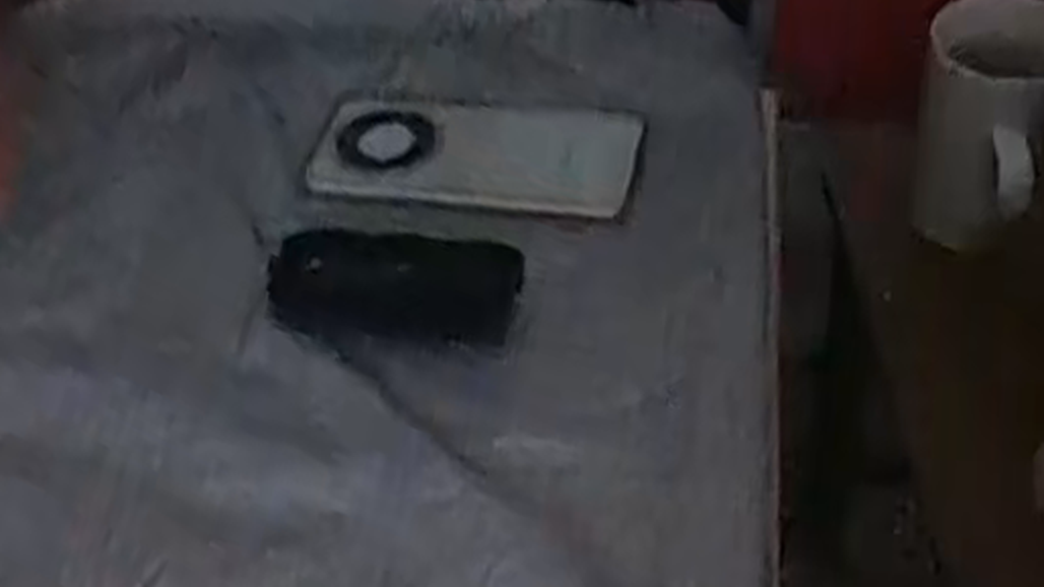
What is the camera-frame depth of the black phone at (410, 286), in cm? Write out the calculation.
Opposite edges: (268, 275), (520, 291)
Actual span parallel to the image plane ≈ 10.8 cm
Apparent span = √((520 − 268)² + (291 − 275)²) = 253 px
Focal length ≈ 1330 px
Depth = focal length × actual span / apparent span = 1330 × 10.8 / 253 = 56.8 cm
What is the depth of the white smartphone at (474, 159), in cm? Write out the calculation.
Opposite edges: (319, 140), (634, 168)
Actual span parallel to the image plane ≈ 15.5 cm
Apparent span = √((634 − 319)² + (168 − 140)²) = 316 px
Depth = focal length × actual span / apparent span = 1330 × 15.5 / 316 = 65.2 cm
